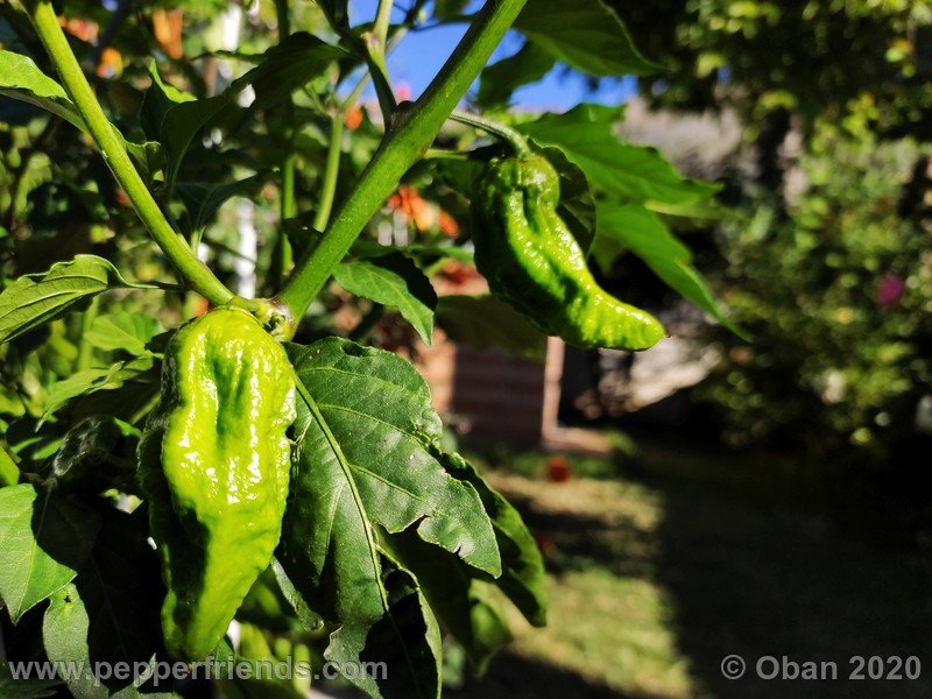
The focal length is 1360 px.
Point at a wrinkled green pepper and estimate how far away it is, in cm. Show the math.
Position in the image: (217, 472)
Edges: (196, 657), (234, 311)
Apparent size = sqrt((234 - 196)^2 + (657 - 311)^2) = 348 px
Real size: about 6.8 cm
Distance = focal length * real size / apparent size = 1360 * 6.8 / 348 = 26.6 cm
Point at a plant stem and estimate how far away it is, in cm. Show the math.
Position in the image: (330, 173)
Edges: (320, 230), (340, 112)
Apparent size = sqrt((340 - 320)^2 + (230 - 112)^2) = 120 px
Real size: about 3.0 cm
Distance = focal length * real size / apparent size = 1360 * 3.0 / 120 = 34.0 cm
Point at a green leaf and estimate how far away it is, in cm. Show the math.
Position in the image: (613, 157)
Edges: (527, 122), (704, 197)
Apparent size = sqrt((704 - 527)^2 + (197 - 122)^2) = 192 px
Real size: about 5.0 cm
Distance = focal length * real size / apparent size = 1360 * 5.0 / 192 = 35.4 cm
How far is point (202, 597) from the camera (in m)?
0.27
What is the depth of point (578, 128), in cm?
35.2
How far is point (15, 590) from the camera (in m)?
0.28
